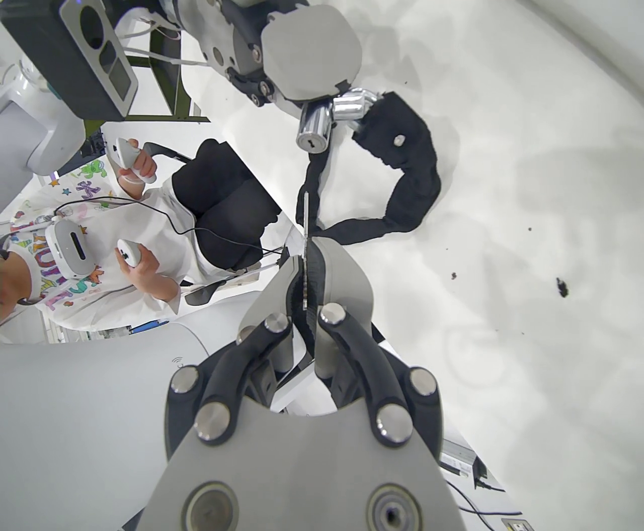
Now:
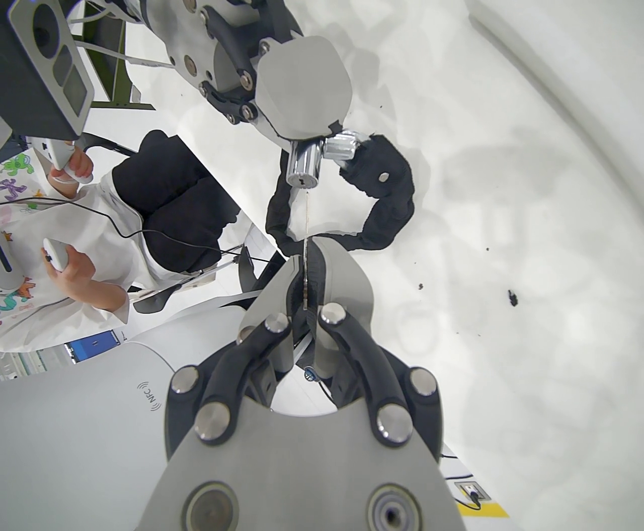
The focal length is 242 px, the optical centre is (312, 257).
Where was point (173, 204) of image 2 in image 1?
[221, 204]
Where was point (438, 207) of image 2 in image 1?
[472, 185]
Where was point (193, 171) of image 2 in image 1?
[239, 174]
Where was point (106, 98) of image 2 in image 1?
[169, 112]
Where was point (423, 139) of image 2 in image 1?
[452, 111]
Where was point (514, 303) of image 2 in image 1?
[564, 294]
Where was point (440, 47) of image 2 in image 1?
[464, 13]
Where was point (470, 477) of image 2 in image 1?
[519, 515]
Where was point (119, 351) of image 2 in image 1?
[163, 331]
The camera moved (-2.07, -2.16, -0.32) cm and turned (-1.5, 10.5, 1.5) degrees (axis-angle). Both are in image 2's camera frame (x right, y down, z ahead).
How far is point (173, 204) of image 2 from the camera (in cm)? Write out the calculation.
Match in image 1: (221, 204)
Lens distortion: small
Without the rotation = (221, 204) rotated by (1.5, -10.5, -1.5) degrees = (164, 195)
Shift in x = 164 - 173 = -9 px, too small to triangulate
Estimated depth: about 62.6 cm
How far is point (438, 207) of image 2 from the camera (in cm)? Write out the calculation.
Match in image 1: (472, 185)
Lens distortion: too large to triangulate
Estimated depth: about 20.3 cm
